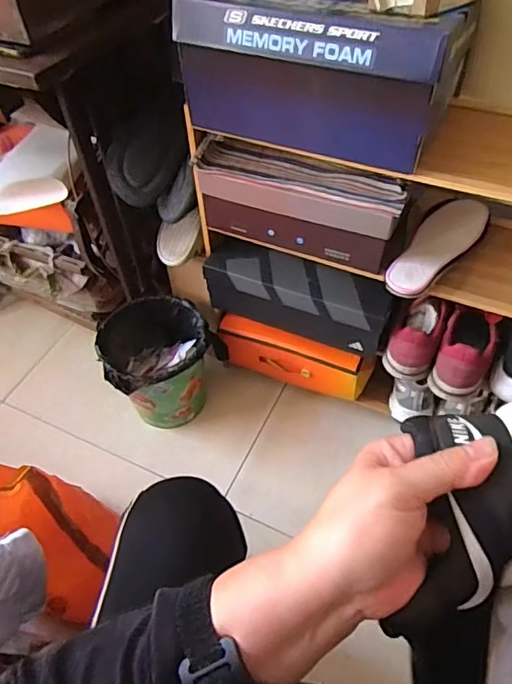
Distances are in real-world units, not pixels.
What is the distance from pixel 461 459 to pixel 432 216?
2.263 ft

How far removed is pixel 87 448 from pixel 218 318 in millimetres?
416

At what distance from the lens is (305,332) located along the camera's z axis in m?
1.03

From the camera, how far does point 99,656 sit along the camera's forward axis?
0.985 ft

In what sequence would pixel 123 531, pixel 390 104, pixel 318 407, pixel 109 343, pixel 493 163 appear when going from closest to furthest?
pixel 123 531 → pixel 390 104 → pixel 493 163 → pixel 109 343 → pixel 318 407

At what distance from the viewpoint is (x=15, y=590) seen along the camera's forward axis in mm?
587

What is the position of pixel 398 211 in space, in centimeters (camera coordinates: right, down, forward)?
(20.2, -18.6, 73.6)

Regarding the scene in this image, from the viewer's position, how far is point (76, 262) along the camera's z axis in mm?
1196

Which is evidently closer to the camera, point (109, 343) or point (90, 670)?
point (90, 670)

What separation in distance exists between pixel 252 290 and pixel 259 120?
0.32 metres

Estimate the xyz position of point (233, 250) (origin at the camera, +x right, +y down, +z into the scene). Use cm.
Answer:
(-4.6, -18.3, 104.0)

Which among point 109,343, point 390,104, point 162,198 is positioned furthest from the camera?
point 109,343

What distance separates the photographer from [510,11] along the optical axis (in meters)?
0.72

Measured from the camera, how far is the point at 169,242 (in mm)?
1004

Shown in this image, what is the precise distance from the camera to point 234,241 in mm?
1021

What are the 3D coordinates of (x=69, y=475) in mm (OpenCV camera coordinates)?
(-395, 284, 1100)

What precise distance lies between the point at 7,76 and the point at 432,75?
522 mm

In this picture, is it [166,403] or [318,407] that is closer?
[166,403]

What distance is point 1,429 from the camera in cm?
122.6

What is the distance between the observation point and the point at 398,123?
64.3 centimetres

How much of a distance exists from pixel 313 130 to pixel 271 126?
0.06 metres

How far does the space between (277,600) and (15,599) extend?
44.5 centimetres

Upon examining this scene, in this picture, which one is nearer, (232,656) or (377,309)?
(232,656)
